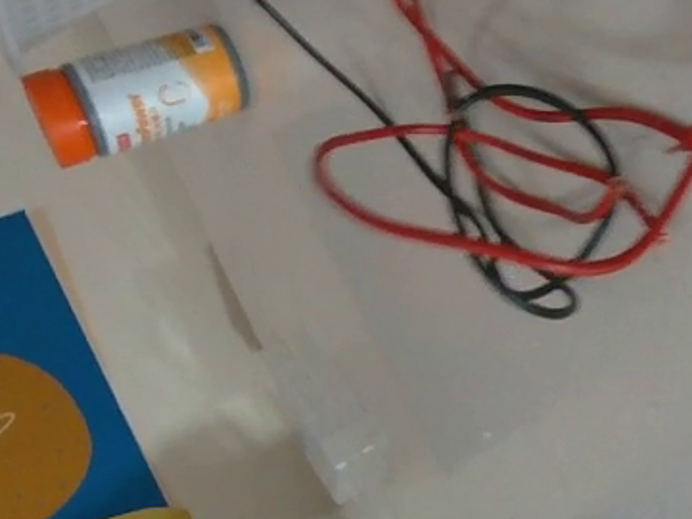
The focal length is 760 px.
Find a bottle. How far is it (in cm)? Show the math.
Pixel: (138, 92)
Opposite edges: (40, 123), (241, 65)
Size in the image = √((241 − 40)² + (123 − 65)²) = 209 px
Real size ≈ 10.9 cm
Depth = focal length × real size / size in the image = 760 × 10.9 / 209 = 39.6 cm
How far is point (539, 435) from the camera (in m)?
0.311
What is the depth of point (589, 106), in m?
0.208
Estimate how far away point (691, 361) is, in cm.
21.5
